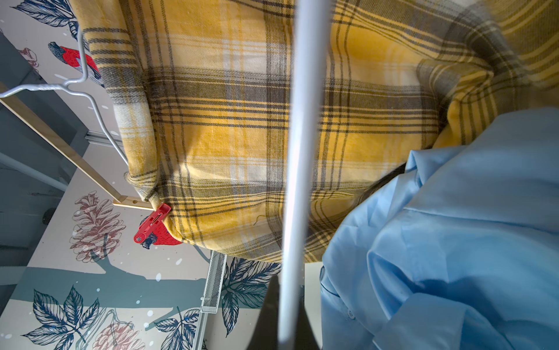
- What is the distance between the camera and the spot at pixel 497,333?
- 5 inches
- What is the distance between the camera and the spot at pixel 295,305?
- 3 inches
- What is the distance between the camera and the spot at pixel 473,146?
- 6 inches
